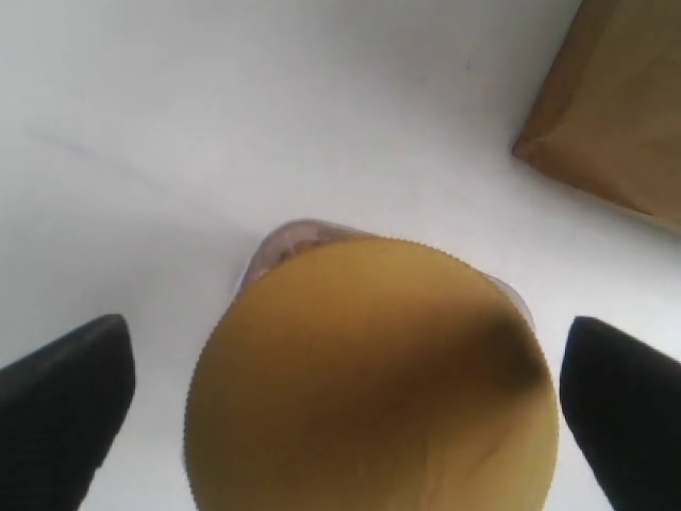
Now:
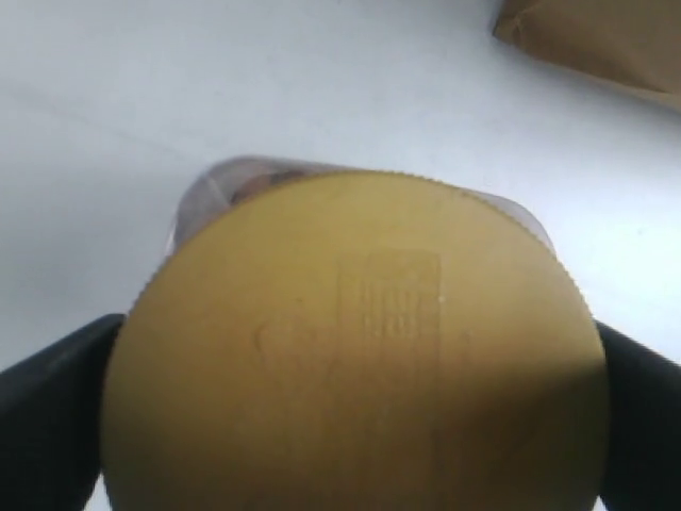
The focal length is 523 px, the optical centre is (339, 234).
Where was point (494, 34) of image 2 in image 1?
[512, 153]
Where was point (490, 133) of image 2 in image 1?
[504, 233]
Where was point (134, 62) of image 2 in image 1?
[216, 148]
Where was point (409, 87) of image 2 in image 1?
[437, 189]
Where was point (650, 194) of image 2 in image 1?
[645, 301]
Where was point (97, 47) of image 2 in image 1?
[188, 134]
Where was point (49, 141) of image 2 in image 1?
[138, 204]
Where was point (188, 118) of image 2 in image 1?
[252, 197]
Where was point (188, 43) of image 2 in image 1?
[261, 137]
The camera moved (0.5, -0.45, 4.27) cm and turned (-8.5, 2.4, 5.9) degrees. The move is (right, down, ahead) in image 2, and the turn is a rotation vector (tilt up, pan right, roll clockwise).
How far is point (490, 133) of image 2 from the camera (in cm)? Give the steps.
Same point in image 1: (504, 233)
Lens distortion: small
Without the rotation = (504, 233) rotated by (8.5, -2.4, -5.9) degrees = (477, 139)
Disparity in x = 477 - 490 = -13 px
Pixels from centre = 477 - 339 = 138 px
Depth = (focal length * move right - pixels from centre * move ahead) / disparity = (523 * 0.5 - 138 * 4.27) / (-13) = (261.5 - 589.26) / (-13) = -327.76 / (-13) = 25.2 cm
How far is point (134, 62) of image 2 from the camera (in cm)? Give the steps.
Same point in image 1: (216, 148)
Lens distortion: small
Without the rotation = (216, 148) rotated by (8.5, -2.4, -5.9) degrees = (175, 79)
Disparity in x = 175 - 134 = 41 px
Pixels from centre = 175 - 339 = -164 px
Depth = (focal length * move right - pixels from centre * move ahead) / disparity = (523 * 0.5 - (-164) * 4.27) / 41 = (261.5 - (-700.28)) / 41 = 961.78 / 41 = 23.5 cm
